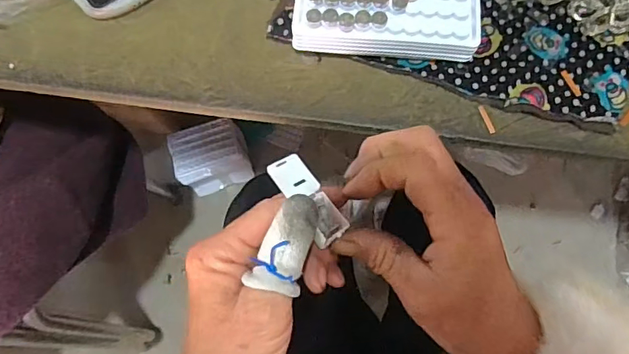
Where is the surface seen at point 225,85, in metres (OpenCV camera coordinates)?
(-0.065, -0.069, 0.360)

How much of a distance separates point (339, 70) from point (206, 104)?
10.1 cm

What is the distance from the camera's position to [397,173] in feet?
0.811

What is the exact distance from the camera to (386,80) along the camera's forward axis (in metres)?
0.350

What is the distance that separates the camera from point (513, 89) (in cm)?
33.6

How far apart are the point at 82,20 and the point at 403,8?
0.248 m

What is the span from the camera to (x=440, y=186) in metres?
0.237

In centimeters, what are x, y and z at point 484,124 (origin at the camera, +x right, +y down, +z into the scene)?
(12.3, -3.8, 33.8)

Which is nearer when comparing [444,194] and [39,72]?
[444,194]

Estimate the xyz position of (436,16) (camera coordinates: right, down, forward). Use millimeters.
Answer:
(87, -114, 331)

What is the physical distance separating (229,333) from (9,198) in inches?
16.74

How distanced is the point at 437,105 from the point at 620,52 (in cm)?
14.4

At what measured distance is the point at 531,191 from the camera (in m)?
1.025

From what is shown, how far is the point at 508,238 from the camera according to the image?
1.025 m

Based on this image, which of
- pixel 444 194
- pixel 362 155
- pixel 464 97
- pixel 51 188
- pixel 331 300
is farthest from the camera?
pixel 51 188

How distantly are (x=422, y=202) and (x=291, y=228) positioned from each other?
6.8cm

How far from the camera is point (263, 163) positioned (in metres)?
1.102

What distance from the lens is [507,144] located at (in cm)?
33.5

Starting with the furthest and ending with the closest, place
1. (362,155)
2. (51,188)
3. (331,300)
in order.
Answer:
(51,188) > (331,300) > (362,155)

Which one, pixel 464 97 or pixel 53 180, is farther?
pixel 53 180

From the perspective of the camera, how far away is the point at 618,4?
0.340 metres

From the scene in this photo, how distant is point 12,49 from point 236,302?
28.3 centimetres

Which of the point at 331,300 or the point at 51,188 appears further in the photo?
the point at 51,188
